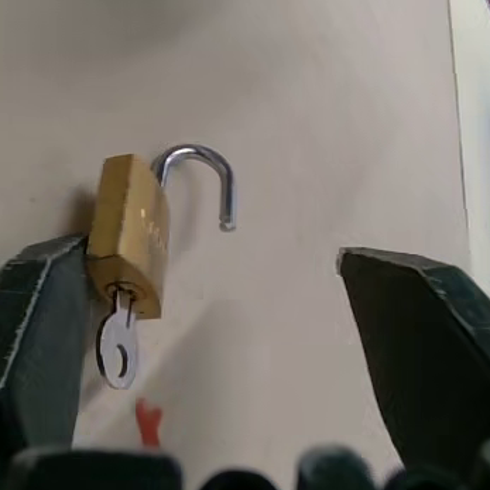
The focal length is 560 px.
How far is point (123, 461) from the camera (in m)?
0.055
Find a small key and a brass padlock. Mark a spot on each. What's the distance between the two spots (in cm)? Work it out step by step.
Small key: pixel (116, 341), depth ≈ 10.0 cm
Brass padlock: pixel (129, 235), depth ≈ 9.9 cm
Difference in the image plane ≈ 1.9 cm
Depth difference = 10.0 - 9.9 = 0.1 cm
Total distance = √(difference in the image plane² + depth difference²) = √(1.9² + 0.1²) = 1.9 cm
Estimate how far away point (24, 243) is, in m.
0.103
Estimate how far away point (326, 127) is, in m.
0.215
